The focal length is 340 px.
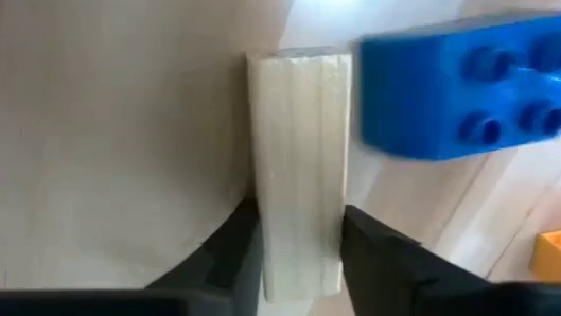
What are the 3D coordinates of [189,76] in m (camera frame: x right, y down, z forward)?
(-0.025, -0.022, 0.093)

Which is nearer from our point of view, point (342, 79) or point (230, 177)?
point (342, 79)

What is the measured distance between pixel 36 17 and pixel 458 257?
157mm

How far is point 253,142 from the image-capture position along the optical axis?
89 mm

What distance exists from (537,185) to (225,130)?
11.3 cm

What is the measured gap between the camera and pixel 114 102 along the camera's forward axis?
0.303 ft

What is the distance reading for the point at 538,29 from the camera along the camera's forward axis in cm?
8.3

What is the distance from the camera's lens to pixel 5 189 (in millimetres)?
97

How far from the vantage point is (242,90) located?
9.6 centimetres

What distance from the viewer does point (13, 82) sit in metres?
0.087

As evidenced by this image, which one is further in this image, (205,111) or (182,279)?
(205,111)

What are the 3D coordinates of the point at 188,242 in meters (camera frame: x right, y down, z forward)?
(-0.031, 0.028, 0.114)

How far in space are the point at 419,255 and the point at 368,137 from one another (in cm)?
4.2

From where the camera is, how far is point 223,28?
0.089 metres

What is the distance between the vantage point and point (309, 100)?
85mm

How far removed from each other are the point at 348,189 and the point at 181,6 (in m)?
0.074

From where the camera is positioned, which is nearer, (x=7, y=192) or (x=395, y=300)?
(x=395, y=300)
